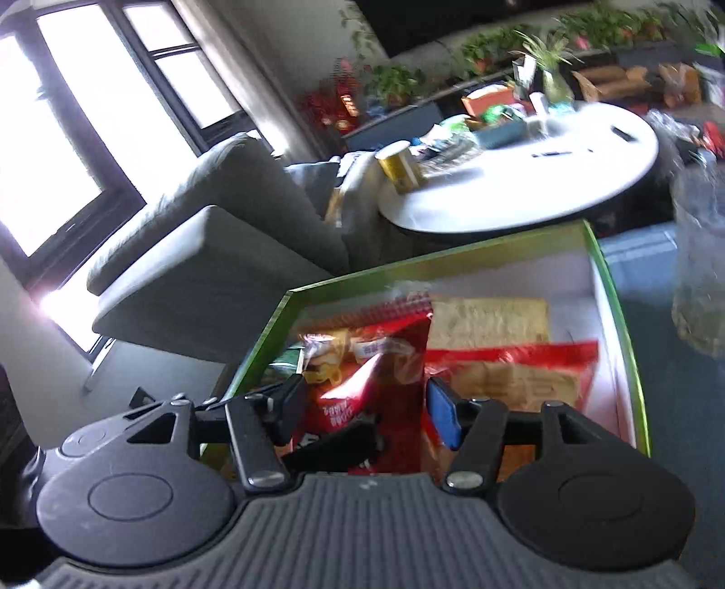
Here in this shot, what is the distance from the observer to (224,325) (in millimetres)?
634

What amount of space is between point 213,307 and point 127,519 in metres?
0.567

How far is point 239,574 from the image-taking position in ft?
0.106

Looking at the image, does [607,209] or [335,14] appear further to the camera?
[335,14]

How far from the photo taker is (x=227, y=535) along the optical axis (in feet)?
0.130

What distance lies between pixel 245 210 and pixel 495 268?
1.305ft

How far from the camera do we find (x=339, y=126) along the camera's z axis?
80.78 inches

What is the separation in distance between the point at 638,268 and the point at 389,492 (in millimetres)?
276

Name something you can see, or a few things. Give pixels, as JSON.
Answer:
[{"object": "red bag", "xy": [345, 403]}]

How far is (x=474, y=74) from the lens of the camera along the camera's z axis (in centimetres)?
170.5

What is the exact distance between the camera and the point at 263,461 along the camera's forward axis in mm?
62

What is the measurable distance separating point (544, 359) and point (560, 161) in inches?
23.74

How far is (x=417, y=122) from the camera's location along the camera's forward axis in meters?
1.915

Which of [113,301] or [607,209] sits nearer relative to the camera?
[607,209]

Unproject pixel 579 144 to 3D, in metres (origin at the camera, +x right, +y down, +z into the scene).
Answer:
(0.475, -0.350, 0.579)

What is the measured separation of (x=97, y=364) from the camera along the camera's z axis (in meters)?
0.817

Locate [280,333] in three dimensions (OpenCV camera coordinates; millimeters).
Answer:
(-79, 30, 305)

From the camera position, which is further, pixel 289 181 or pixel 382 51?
pixel 382 51
